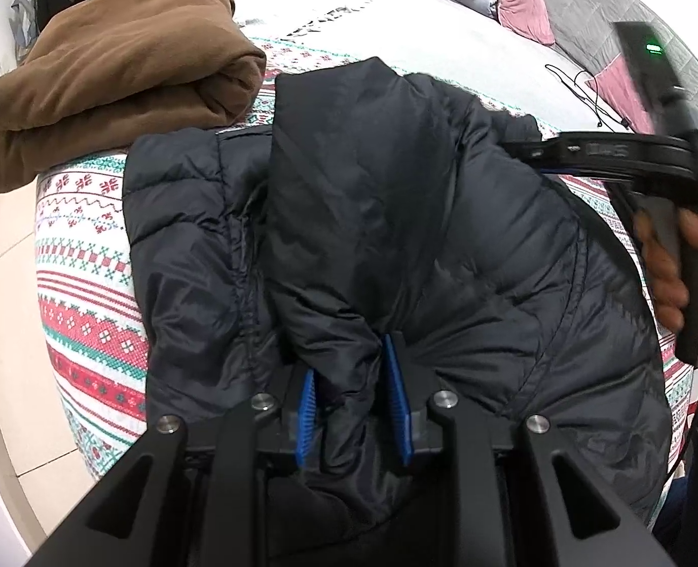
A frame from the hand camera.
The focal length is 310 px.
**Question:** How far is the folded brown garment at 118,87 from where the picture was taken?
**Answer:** Approximately 156mm.

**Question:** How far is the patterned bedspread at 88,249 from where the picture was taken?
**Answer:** Approximately 151mm.

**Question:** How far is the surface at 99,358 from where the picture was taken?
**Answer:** Approximately 127mm.

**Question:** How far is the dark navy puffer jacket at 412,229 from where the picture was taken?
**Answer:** Approximately 134mm.

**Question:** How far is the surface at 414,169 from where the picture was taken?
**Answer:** Approximately 131mm.

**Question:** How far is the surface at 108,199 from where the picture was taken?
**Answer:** Approximately 170mm.

